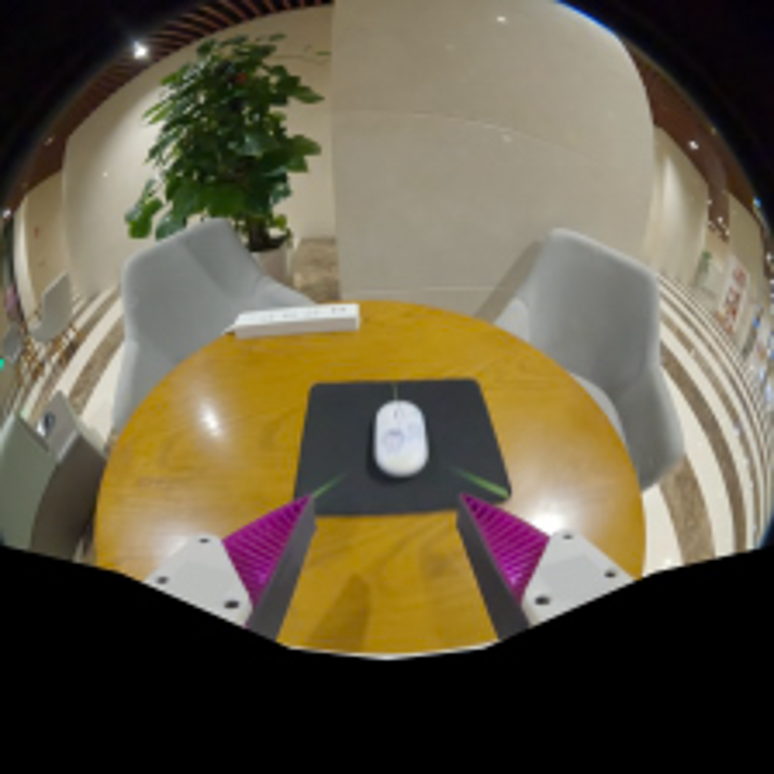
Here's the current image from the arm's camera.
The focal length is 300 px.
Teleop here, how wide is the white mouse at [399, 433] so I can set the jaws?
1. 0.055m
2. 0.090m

1

